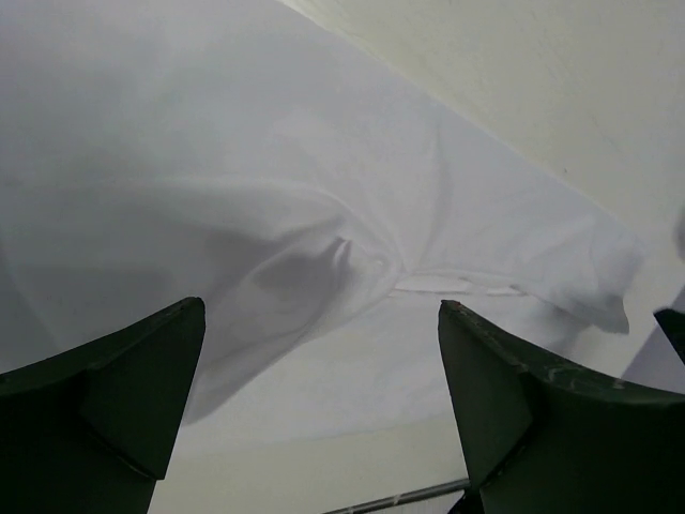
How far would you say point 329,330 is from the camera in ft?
0.835

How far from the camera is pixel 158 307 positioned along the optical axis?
18.8 centimetres

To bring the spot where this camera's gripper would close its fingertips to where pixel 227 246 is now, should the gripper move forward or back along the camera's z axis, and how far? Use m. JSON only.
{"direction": "forward", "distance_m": 0.044}

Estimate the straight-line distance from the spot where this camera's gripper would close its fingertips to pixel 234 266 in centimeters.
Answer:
6.7

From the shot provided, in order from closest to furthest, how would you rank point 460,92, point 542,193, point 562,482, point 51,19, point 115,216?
point 562,482
point 51,19
point 115,216
point 460,92
point 542,193

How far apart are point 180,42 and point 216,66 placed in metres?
0.015

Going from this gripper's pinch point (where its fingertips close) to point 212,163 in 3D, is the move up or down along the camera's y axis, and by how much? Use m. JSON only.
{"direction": "up", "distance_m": 0.057}

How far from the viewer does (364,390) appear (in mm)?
303

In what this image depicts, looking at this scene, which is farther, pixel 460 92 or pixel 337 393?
pixel 337 393

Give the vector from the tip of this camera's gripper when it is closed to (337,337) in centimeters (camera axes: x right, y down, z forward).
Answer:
(0.7, 3.1, 11.2)

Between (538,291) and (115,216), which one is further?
(538,291)

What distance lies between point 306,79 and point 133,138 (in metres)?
0.074

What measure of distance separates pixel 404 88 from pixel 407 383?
22.2 centimetres

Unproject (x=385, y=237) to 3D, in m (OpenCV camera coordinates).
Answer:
(0.030, -0.014, 0.245)

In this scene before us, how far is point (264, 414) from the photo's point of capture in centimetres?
25.8

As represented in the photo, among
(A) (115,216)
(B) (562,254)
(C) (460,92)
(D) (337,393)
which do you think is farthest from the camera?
(B) (562,254)

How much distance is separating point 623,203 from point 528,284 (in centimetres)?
13.9

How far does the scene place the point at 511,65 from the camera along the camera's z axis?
0.239 metres

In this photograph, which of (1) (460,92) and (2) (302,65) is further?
(1) (460,92)

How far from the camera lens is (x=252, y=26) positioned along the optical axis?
15.8cm

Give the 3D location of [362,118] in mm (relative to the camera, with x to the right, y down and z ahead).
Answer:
(13, -69, 202)

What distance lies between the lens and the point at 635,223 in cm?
43.8

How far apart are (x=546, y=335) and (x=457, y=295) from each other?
19.2 centimetres

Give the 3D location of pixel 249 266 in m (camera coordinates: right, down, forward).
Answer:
(-0.041, 0.002, 0.204)

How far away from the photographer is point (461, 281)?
1.008ft

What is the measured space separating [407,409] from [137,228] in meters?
0.267

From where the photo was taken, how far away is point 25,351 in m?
0.166
